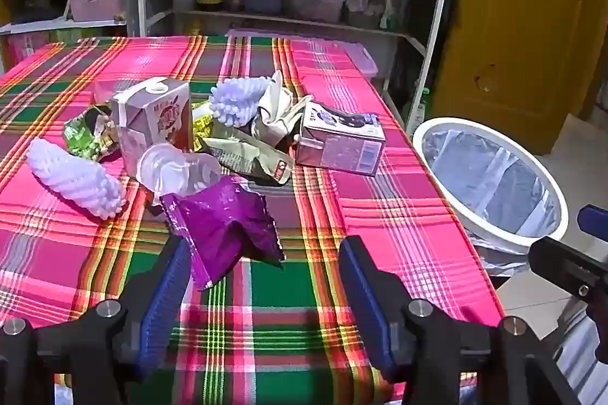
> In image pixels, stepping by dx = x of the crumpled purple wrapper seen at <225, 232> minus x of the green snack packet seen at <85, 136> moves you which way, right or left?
right
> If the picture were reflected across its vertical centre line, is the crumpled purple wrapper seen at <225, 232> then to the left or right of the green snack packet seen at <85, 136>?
left
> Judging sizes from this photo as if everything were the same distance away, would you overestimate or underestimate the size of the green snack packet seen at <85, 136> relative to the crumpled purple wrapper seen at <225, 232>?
underestimate
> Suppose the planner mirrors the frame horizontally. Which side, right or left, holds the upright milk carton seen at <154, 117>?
right
